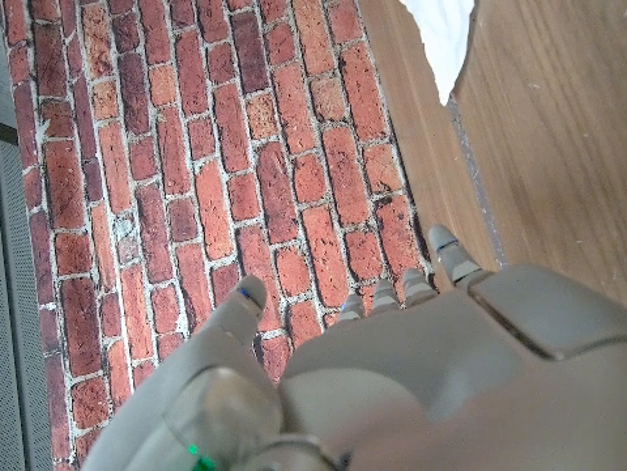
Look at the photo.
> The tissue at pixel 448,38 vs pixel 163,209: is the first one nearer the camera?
yep
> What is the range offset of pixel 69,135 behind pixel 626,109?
59.6 cm, approximately.
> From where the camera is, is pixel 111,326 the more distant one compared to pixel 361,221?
yep
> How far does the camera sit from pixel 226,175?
Approximately 60.1 cm.
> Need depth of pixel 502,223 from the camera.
Approximately 22.3 cm.
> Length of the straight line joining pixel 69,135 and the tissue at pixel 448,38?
Best guess: 80.8 cm.
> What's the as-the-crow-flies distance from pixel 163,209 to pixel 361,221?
40.5 cm or so.
